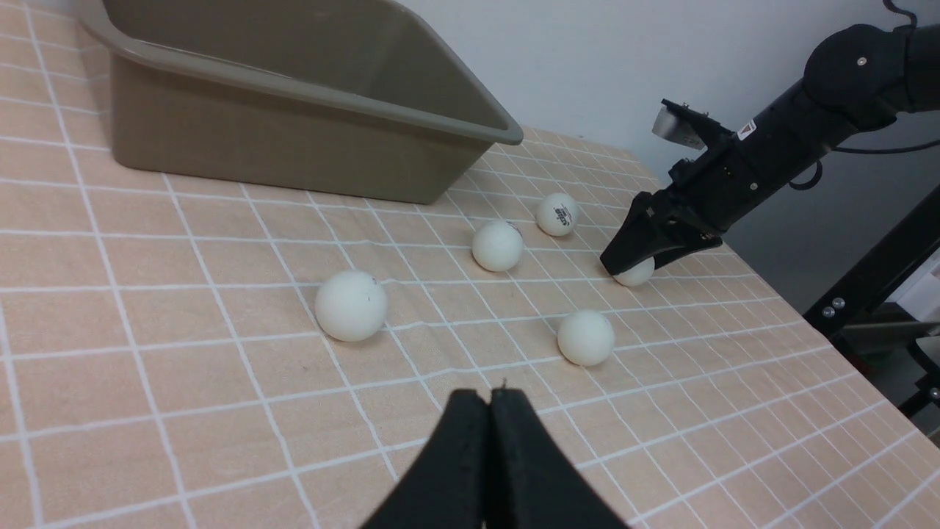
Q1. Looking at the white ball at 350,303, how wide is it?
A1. about 3.8cm

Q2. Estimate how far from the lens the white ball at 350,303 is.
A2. about 34.5cm

